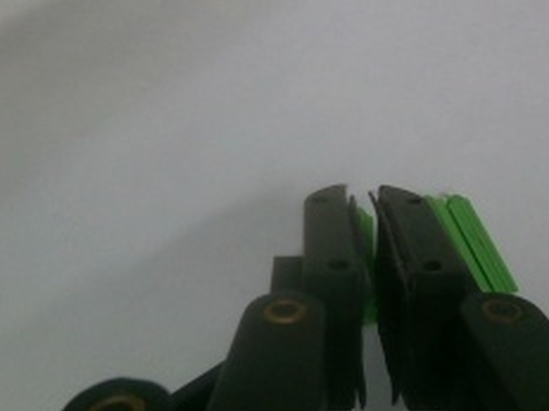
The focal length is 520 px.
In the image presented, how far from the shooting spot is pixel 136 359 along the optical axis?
0.103m

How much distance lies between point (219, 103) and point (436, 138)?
55 mm

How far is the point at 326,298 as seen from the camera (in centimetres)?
7.5

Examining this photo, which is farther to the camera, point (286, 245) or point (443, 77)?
point (443, 77)

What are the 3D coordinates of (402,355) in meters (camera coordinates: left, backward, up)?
(-0.019, -0.076, -0.022)

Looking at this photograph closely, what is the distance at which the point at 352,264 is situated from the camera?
3.03 inches

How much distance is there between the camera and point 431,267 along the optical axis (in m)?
0.074

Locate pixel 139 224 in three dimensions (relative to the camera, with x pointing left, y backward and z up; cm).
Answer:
(2.9, -11.3, -0.4)

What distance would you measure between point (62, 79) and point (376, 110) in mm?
75

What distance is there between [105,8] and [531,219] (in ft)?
0.388

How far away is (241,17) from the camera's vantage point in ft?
0.440

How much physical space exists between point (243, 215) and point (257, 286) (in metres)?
0.016

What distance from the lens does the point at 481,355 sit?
0.198ft

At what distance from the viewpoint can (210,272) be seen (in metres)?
0.111

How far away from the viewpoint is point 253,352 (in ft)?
0.206

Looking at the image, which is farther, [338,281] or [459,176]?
[459,176]

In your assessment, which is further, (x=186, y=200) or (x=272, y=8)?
(x=272, y=8)

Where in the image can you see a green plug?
[362, 238]
